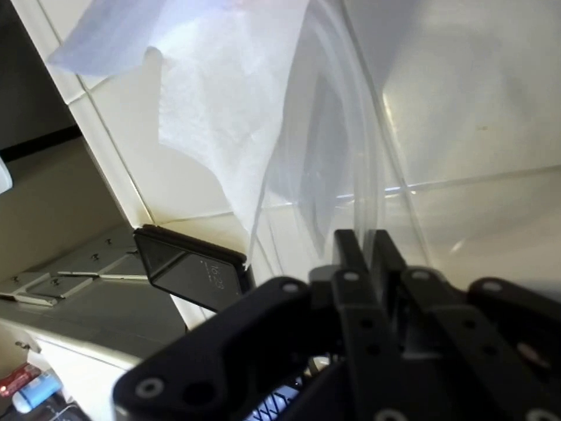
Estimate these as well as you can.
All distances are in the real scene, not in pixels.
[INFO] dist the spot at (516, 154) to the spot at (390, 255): 12 cm
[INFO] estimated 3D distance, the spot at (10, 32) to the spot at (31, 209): 89 cm
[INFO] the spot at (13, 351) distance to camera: 163 cm
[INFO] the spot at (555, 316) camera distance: 11 cm
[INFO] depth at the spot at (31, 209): 208 cm
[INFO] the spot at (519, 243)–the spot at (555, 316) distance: 15 cm
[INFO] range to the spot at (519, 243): 24 cm
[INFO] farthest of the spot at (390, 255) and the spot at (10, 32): the spot at (10, 32)
